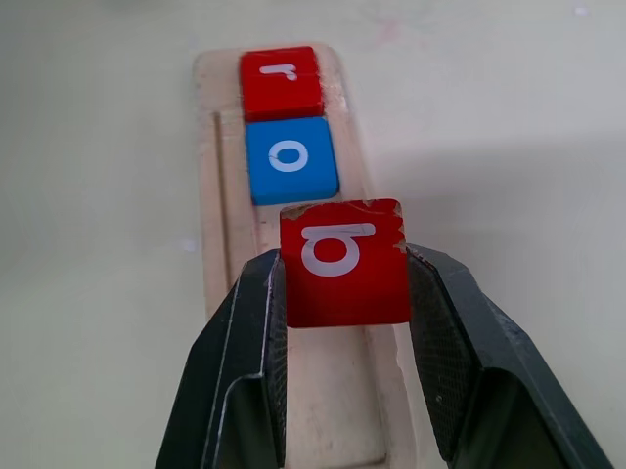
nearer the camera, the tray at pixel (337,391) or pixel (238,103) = The tray at pixel (337,391)
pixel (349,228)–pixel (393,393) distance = 2.4 inches
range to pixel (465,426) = 2.5 inches
